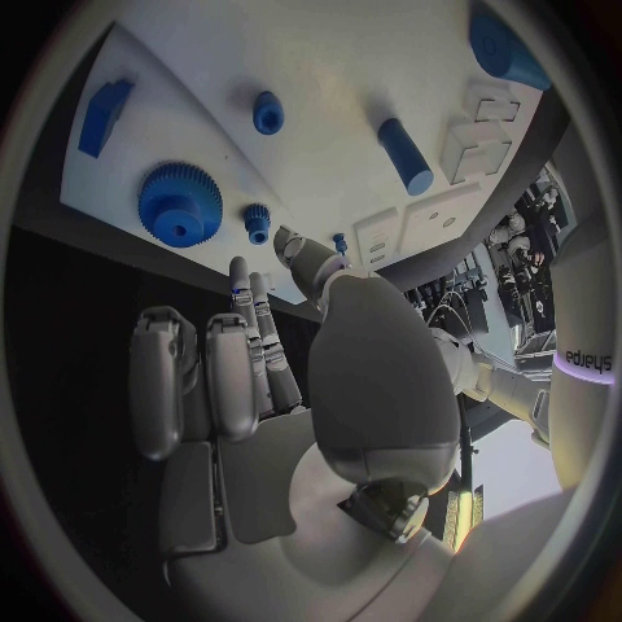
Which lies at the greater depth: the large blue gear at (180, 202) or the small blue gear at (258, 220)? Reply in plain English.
Of the large blue gear at (180, 202) and the small blue gear at (258, 220), the one with the larger depth is the small blue gear.
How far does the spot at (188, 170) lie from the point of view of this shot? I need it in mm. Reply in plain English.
Along the camera's viewing axis, the spot at (188, 170) is 78 millimeters out.
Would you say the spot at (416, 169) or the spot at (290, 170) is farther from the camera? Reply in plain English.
Measured from the camera, the farther of the spot at (416, 169) and the spot at (290, 170) is the spot at (290, 170).
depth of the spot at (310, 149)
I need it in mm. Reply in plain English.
The depth of the spot at (310, 149) is 85 millimeters.
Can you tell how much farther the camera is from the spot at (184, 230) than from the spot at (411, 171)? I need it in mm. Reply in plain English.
The depth offset of the spot at (184, 230) relative to the spot at (411, 171) is 32 millimeters.
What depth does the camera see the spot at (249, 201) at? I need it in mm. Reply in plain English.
The depth of the spot at (249, 201) is 121 millimeters.
